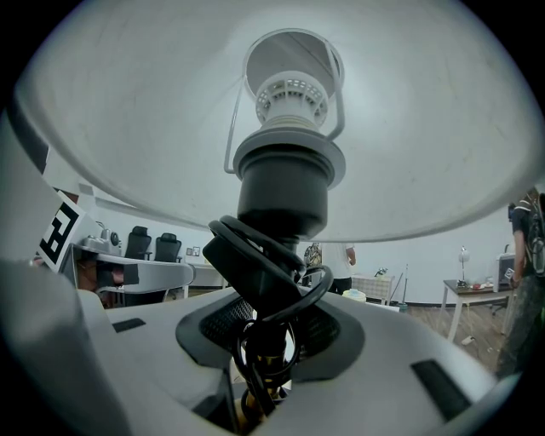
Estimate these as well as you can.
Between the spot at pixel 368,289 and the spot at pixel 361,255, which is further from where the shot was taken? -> the spot at pixel 361,255
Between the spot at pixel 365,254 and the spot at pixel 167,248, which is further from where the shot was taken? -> the spot at pixel 365,254
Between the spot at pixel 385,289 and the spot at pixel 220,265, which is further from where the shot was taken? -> the spot at pixel 385,289
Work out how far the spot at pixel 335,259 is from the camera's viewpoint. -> 1.50m
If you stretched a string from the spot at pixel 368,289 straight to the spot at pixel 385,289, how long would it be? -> 0.24m
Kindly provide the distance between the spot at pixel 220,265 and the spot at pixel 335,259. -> 1.71m
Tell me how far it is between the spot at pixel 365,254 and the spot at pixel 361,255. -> 0.11m
